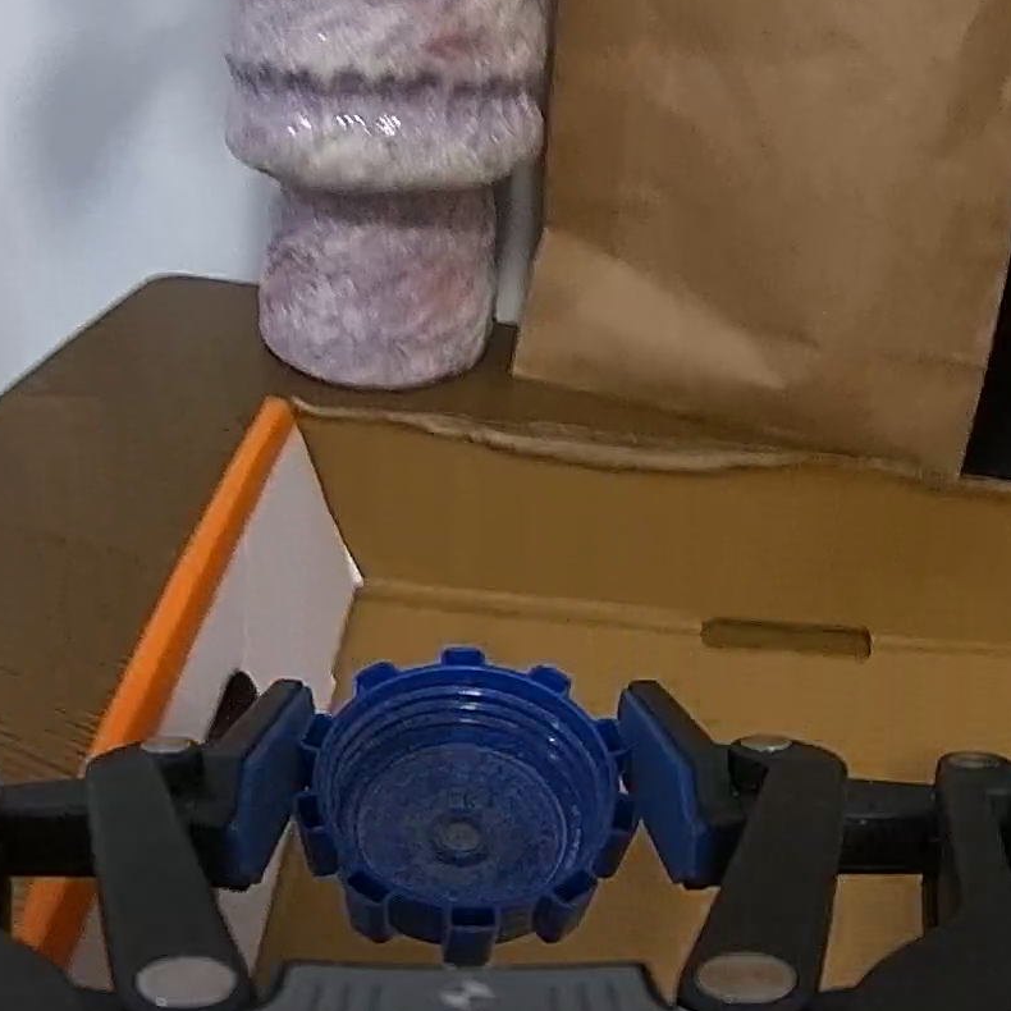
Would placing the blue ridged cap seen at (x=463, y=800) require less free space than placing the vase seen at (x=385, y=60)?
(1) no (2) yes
(2) yes
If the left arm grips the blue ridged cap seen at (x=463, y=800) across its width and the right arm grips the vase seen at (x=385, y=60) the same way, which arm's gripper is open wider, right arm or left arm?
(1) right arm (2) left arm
(1) right arm
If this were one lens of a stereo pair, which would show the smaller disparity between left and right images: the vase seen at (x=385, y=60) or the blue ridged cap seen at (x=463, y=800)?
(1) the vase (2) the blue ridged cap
(1) the vase
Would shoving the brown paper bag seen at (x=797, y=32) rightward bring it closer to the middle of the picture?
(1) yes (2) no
(2) no
